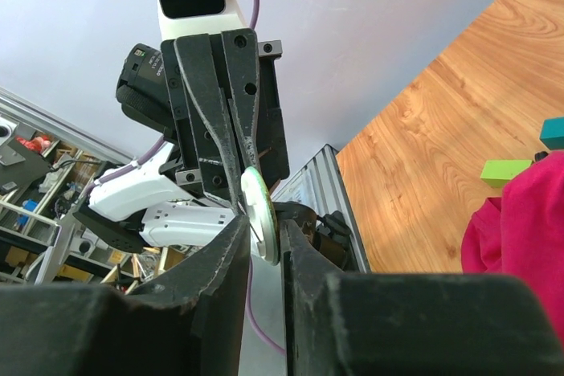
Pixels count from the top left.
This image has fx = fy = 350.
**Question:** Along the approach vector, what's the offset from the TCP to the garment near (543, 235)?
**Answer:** Approx. 1.2 in.

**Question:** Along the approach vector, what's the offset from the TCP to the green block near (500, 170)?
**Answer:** Approx. 6.8 in.

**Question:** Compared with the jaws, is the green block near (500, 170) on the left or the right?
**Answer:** Right, as far as I can tell.

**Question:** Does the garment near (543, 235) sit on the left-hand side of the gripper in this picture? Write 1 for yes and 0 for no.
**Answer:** 0

